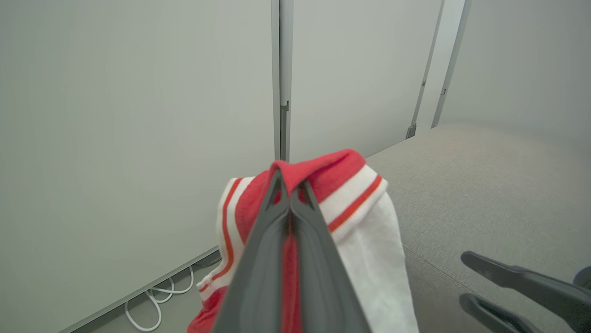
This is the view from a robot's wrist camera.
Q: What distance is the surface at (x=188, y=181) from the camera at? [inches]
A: About 23.2 in from the camera.
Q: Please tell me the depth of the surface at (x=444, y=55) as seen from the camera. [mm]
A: Depth: 1214 mm.
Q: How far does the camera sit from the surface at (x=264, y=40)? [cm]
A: I'd say 59.9 cm.
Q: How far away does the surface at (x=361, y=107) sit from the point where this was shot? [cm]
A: 100.9 cm from the camera.
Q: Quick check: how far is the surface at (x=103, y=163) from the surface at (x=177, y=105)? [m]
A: My estimate is 0.190 m.
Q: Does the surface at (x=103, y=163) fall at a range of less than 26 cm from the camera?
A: No.
